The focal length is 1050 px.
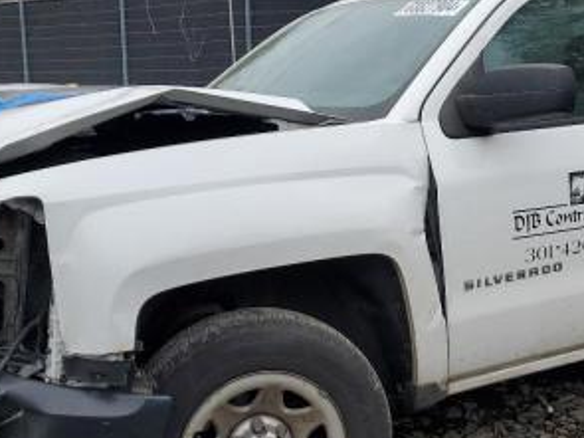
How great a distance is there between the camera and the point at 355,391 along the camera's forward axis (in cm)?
328

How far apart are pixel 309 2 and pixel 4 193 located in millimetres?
10682

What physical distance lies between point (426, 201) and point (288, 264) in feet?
1.83

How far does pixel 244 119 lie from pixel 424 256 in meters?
0.75

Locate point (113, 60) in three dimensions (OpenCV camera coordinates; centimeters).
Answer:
(-269, -240, 1668)

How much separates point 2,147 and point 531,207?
177 centimetres

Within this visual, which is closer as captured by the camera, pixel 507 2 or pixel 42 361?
pixel 42 361

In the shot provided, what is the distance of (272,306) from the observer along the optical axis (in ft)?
11.6

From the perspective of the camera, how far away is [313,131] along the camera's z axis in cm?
340

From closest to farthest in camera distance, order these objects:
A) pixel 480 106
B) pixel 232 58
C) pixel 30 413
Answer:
pixel 30 413 < pixel 480 106 < pixel 232 58

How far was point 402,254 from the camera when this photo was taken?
342 centimetres

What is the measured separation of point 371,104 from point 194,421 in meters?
1.30

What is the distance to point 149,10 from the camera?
1584 cm

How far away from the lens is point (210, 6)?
576 inches

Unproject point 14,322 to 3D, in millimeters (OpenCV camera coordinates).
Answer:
(-800, 302, 3164)

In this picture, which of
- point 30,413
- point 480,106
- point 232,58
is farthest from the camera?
point 232,58

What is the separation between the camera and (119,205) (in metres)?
3.04

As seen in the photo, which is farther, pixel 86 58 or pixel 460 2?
pixel 86 58

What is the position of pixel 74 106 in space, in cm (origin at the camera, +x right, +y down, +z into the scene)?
(-68, -35, 344)

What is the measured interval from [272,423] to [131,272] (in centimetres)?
66

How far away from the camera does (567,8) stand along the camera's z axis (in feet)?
13.6

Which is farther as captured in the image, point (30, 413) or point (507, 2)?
point (507, 2)

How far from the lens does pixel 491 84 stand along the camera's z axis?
3.52 meters
